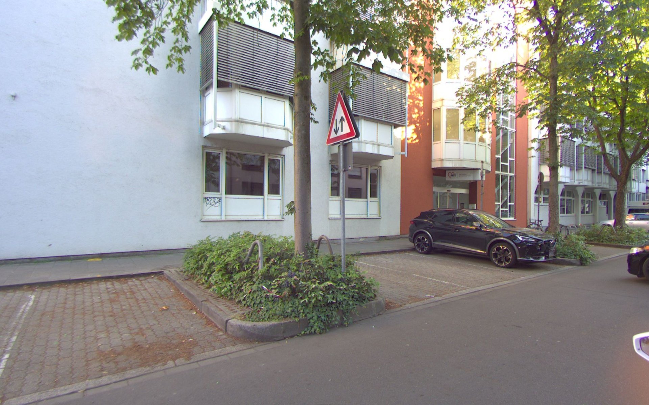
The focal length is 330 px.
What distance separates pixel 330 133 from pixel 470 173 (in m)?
13.8

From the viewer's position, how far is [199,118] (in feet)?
32.0

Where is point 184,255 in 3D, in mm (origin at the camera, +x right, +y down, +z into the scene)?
(-2868, 987, 6705)

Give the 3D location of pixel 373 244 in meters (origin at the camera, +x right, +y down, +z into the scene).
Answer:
(1.63, 1.35, 11.70)

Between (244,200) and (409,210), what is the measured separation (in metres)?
8.33

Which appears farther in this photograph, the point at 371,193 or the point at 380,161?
the point at 371,193

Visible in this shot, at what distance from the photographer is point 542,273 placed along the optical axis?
26.1ft

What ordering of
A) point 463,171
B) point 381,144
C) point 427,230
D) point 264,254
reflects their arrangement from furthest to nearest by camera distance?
point 463,171, point 381,144, point 427,230, point 264,254

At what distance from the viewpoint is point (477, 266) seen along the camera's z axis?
873 centimetres

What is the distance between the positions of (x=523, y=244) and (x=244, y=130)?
8.06m

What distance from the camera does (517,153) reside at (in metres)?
22.5

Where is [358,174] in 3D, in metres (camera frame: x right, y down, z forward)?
(1.54, -1.44, 16.55)

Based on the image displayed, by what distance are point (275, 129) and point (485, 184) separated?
1506 centimetres

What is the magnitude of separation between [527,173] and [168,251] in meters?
23.1

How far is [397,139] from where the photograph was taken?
48.5 feet

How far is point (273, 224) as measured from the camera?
11.2 meters

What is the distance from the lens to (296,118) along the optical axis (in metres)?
4.99

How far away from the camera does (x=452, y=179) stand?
20.5 m

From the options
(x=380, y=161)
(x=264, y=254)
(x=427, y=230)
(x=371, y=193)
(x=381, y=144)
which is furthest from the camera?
(x=371, y=193)

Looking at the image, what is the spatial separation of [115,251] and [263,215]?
13.9 ft

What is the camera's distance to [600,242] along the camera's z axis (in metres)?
14.8

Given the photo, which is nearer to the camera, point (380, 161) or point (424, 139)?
point (380, 161)

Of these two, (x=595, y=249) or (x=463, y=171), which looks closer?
(x=595, y=249)
